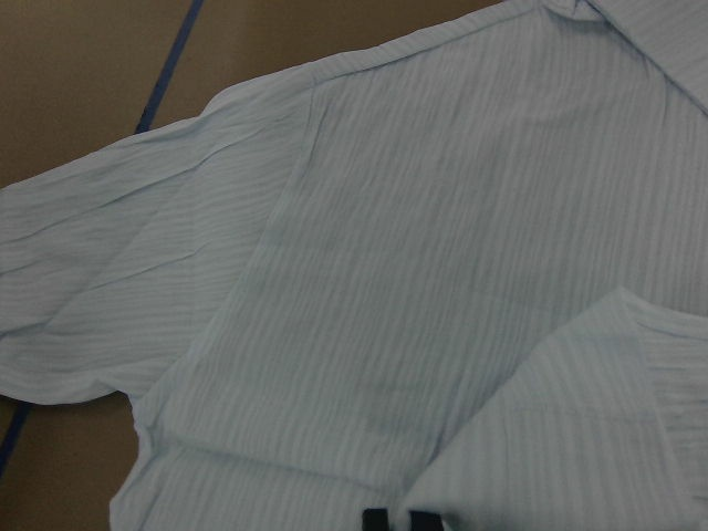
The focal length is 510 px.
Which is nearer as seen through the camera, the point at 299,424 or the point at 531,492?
the point at 531,492

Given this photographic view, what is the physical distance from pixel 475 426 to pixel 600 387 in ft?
0.18

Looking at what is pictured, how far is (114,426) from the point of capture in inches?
10.84

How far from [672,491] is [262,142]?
0.26 meters

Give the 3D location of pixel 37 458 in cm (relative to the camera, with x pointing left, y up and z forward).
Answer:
(17.6, -10.8, 28.2)

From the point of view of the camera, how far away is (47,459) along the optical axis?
0.917 ft

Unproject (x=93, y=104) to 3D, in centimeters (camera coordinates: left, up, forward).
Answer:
(18.3, 11.2, 35.7)

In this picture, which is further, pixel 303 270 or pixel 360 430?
pixel 303 270

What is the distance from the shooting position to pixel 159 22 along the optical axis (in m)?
0.37

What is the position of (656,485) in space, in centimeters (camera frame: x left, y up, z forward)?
(-11.4, -8.4, 19.3)

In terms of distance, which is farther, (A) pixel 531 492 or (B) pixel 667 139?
(B) pixel 667 139

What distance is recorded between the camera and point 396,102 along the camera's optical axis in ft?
0.97

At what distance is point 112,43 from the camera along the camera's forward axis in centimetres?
37.2

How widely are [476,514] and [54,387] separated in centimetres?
24.0

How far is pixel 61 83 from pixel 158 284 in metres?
0.19

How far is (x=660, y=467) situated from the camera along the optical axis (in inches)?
7.73

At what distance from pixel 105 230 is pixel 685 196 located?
32.0cm

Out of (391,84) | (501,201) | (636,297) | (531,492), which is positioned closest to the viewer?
(531,492)

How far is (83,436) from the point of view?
279 mm

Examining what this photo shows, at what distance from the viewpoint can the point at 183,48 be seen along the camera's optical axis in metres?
0.35

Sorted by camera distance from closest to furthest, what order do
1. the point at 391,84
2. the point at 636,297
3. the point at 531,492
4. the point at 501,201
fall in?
the point at 531,492 < the point at 636,297 < the point at 501,201 < the point at 391,84

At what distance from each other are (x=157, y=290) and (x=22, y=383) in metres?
0.10

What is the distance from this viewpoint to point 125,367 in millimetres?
284
